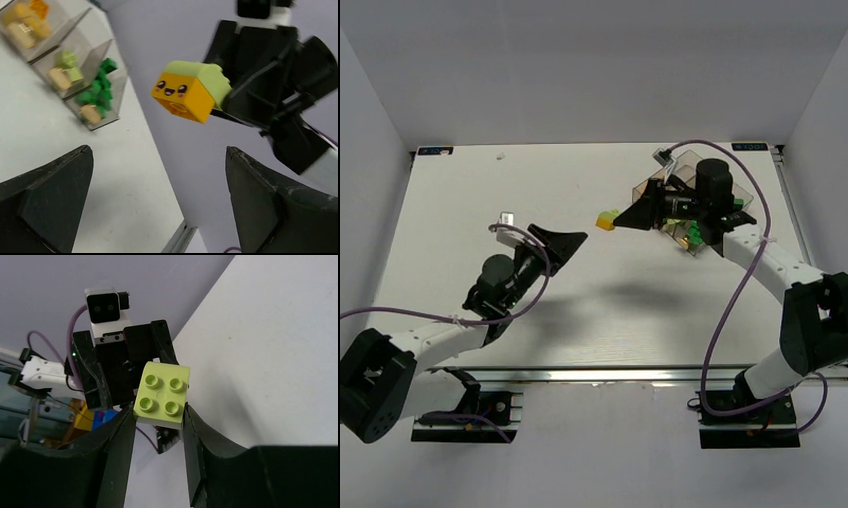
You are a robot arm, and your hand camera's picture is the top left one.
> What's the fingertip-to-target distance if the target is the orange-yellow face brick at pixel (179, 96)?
0.040 metres.
